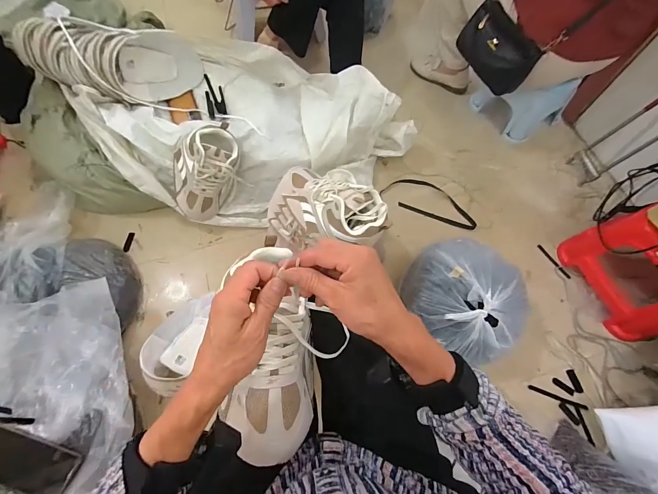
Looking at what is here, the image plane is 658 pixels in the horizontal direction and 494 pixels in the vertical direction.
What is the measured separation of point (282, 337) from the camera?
1.300 feet

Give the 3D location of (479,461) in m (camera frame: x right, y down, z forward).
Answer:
(0.132, 0.188, 0.276)

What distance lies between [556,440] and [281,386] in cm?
71.2

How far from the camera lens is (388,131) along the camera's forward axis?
0.942 m

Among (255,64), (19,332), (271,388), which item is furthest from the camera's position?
(255,64)

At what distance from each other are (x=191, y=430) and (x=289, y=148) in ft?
2.647

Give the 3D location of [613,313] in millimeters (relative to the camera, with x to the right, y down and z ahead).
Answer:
(769, 179, 850)

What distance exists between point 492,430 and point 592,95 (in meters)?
1.294

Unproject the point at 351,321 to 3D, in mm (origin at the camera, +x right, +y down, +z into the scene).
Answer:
(19, 62, 268)

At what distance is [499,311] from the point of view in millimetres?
687

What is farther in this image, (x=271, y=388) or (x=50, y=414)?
(x=50, y=414)

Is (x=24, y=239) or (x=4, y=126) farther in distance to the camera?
(x=4, y=126)

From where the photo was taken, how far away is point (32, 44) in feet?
2.816

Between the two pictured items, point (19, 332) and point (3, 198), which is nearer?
point (19, 332)

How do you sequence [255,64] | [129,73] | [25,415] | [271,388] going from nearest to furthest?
[271,388], [25,415], [129,73], [255,64]

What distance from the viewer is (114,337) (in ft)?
2.305

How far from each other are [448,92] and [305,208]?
3.111 feet

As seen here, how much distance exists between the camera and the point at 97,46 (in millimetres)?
811

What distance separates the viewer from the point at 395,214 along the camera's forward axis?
3.263 feet

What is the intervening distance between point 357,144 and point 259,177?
305 mm

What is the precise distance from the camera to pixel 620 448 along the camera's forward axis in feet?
2.352

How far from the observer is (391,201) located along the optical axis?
3.313 feet

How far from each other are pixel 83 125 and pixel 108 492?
3.113 feet
